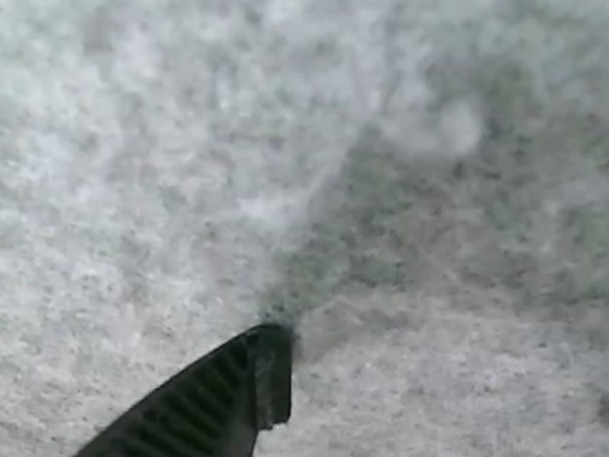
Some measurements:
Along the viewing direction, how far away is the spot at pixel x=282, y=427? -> The camera is 14.4 centimetres from the spot at pixel x=282, y=427.
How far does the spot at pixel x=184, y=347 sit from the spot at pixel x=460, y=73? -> 7.6 centimetres
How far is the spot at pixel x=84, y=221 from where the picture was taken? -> The spot at pixel x=84, y=221 sits about 11.5 centimetres away.
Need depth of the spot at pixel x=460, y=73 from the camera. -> Approximately 8.9 centimetres.
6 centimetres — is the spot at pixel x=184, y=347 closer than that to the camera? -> no
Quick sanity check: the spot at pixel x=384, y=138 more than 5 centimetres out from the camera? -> yes
